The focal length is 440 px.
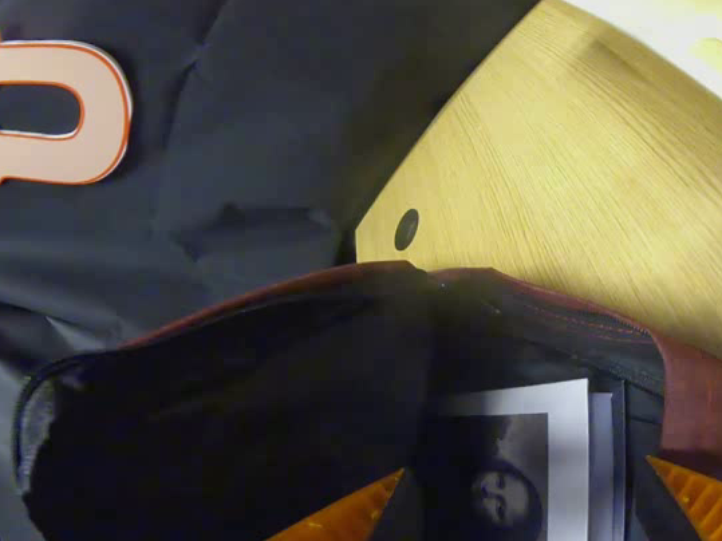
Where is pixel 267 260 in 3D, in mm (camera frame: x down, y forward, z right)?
(-17, 609, -136)

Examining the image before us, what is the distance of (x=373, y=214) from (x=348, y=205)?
1.59 inches

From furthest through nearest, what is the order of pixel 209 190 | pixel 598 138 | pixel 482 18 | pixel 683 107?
pixel 209 190 → pixel 482 18 → pixel 598 138 → pixel 683 107

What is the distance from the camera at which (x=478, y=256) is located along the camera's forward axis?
35.9 centimetres

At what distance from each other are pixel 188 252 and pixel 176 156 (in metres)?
0.16

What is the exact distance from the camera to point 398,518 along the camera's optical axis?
11.9 cm

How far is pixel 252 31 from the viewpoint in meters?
0.38

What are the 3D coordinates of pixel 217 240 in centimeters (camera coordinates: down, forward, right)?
(-4.8, 57.7, -20.3)

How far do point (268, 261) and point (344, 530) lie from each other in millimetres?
535

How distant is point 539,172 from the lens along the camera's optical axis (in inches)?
12.28

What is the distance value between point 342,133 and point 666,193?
393 mm

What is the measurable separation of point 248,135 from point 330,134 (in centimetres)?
10.1

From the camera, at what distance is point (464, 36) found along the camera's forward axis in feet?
1.39

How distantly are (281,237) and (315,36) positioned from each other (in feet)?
0.99

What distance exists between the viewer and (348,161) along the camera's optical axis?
54.1cm

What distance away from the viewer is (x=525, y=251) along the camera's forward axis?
30.4 cm

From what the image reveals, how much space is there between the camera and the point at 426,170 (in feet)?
1.65

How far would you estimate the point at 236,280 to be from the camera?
61.2cm

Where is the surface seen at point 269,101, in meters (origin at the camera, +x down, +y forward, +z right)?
(-0.213, 0.454, -0.118)

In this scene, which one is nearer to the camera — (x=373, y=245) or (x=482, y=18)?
(x=482, y=18)

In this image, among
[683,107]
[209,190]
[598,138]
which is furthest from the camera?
[209,190]

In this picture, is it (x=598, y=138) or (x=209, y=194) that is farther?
(x=209, y=194)

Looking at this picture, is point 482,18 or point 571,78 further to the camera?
point 482,18
